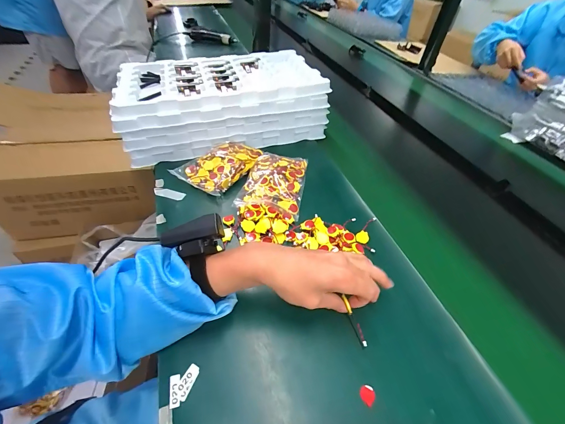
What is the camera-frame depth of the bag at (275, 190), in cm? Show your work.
Edges: (293, 157), (283, 217)
Physical size across the line of sight ≈ 11.5 cm
Size in pixels = sqrt((293 - 283)^2 + (217 - 157)^2) = 61 px
Focal length ≈ 270 px
Depth = focal length * physical size / size in pixels = 270 * 11.5 / 61 = 50.9 cm
